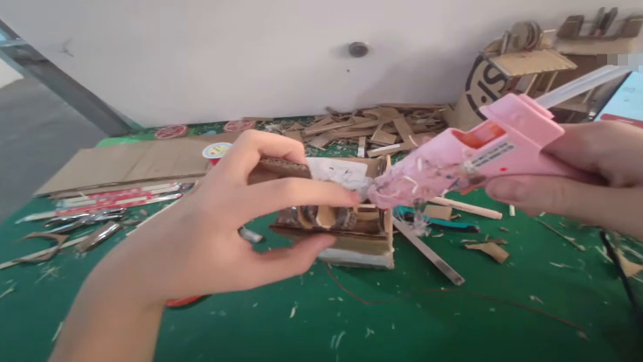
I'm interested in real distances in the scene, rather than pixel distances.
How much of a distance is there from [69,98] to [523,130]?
0.796 meters

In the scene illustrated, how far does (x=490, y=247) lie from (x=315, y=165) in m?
0.269

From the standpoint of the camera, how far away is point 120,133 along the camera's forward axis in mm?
704

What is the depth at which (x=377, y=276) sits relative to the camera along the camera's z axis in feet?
1.149

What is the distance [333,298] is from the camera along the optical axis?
343 millimetres

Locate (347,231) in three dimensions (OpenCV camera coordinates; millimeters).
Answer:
(17, 39, 179)

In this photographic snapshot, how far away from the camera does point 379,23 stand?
0.372m

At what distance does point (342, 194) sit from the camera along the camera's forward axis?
0.478 ft

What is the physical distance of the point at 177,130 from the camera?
66.8 cm

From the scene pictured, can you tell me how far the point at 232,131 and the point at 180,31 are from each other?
26.9 centimetres

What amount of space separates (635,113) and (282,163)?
0.571 meters

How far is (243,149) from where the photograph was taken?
150 mm

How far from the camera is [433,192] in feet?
0.461

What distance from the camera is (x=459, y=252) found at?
0.346 meters

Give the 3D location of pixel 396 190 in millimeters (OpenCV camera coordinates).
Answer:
(40, 6, 146)

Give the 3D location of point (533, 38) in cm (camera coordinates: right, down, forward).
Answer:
(25.3, -22.1, 27.2)
